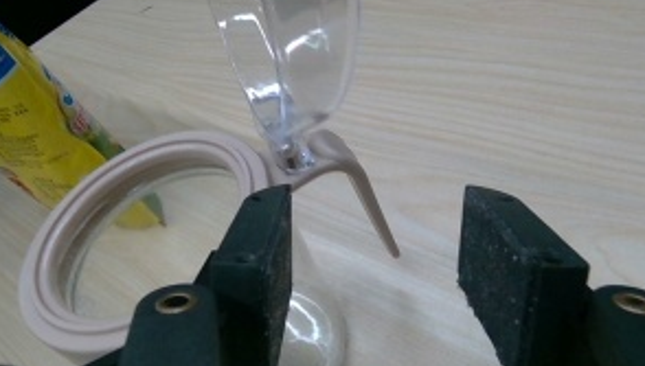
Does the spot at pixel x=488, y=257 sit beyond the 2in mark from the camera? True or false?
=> True.
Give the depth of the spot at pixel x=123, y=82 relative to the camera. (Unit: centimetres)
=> Its depth is about 41.7cm.
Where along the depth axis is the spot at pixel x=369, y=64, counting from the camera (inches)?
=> The depth is 13.1in.
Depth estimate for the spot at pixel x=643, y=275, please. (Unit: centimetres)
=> 18.3cm or so.
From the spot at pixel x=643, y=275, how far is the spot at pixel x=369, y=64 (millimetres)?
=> approx 213mm
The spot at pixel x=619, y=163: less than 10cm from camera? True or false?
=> False.
